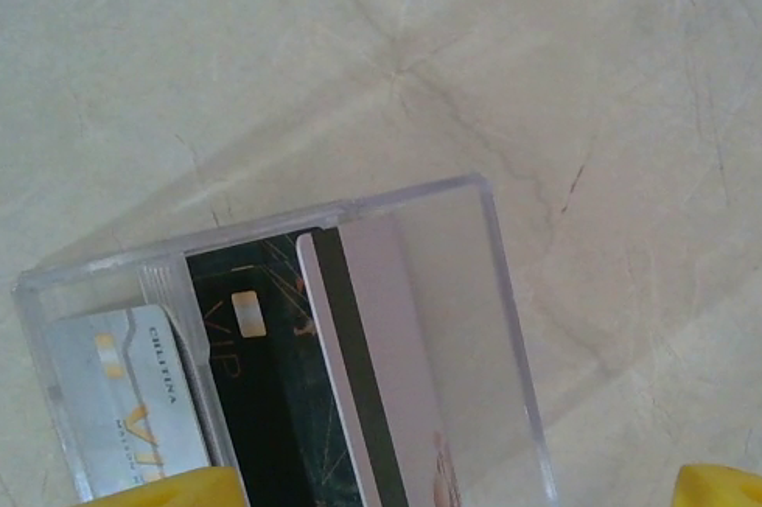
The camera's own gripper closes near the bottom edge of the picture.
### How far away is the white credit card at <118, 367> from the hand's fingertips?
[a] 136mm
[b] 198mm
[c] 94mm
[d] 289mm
[c]

